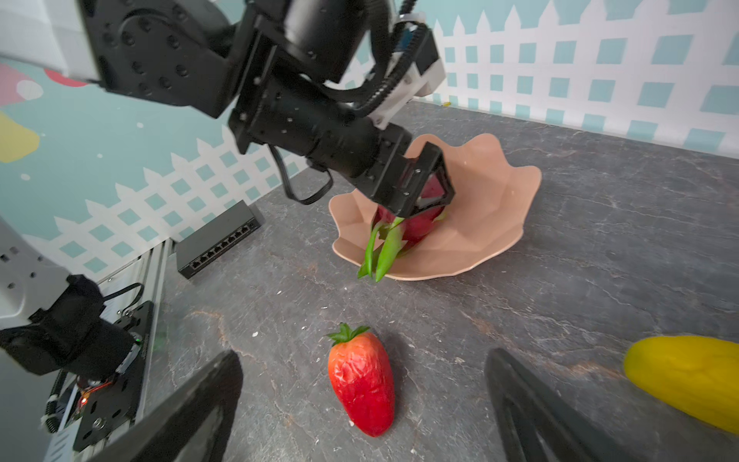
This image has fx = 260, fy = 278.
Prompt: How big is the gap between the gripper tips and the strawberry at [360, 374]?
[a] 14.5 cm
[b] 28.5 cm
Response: a

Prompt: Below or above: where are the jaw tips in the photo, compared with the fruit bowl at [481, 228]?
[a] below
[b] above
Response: a

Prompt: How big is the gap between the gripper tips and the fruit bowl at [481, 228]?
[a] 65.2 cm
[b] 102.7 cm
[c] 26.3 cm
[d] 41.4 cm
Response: c

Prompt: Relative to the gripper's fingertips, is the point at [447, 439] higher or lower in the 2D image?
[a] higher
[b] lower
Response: b

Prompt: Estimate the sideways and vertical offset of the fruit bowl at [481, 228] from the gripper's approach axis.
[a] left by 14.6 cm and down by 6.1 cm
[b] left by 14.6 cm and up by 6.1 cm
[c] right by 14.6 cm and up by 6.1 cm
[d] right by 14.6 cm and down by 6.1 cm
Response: d

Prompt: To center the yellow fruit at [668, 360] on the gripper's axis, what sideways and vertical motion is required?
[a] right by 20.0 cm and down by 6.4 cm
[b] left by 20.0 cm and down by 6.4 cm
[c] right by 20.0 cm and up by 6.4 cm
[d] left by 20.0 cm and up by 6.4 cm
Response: a

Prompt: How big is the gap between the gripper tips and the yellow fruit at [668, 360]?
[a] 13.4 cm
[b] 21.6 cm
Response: b

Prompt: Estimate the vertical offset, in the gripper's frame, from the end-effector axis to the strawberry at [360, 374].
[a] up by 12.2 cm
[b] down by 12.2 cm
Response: b

